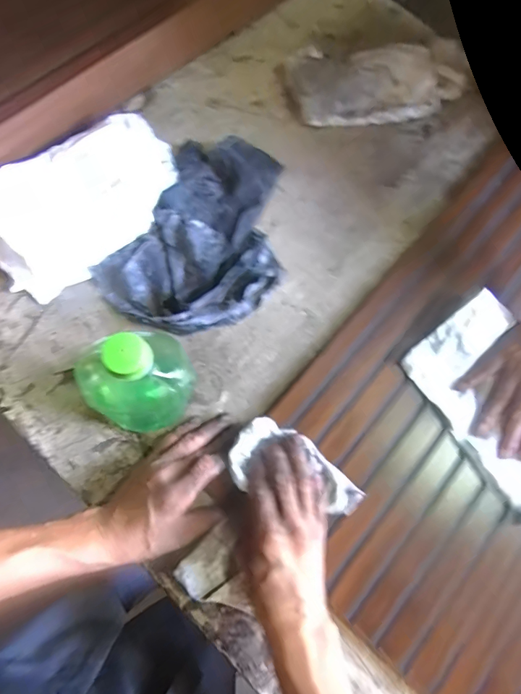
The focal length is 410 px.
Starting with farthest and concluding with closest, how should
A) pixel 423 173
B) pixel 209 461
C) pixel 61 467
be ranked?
pixel 423 173 > pixel 61 467 > pixel 209 461

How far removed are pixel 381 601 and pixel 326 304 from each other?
0.32 meters

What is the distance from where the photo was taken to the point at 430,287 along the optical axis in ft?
1.59

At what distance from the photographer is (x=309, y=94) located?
1.775ft

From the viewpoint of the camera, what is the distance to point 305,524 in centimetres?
36.7

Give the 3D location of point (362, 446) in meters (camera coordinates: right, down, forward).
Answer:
(0.109, 0.106, 0.440)

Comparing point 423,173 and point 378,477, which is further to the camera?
point 423,173

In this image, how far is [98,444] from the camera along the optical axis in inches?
17.30

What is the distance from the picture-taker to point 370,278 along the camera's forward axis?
495mm

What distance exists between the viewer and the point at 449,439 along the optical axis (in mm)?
441

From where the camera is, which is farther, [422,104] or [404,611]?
[422,104]

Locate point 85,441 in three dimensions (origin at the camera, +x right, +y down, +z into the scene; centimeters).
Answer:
(-18.8, 10.1, 44.1)

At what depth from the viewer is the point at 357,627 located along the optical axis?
39.9cm

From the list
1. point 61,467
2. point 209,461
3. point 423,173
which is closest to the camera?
point 209,461

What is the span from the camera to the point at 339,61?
0.54 meters

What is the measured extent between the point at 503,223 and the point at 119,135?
479 millimetres

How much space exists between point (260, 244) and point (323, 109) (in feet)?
0.70

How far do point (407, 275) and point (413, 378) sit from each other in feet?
0.42

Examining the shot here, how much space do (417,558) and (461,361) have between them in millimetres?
209

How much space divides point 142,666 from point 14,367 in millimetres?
356

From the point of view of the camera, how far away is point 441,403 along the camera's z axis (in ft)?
1.47

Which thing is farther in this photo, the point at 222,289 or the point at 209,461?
the point at 222,289

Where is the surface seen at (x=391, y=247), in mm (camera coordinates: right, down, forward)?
(163, -123, 510)
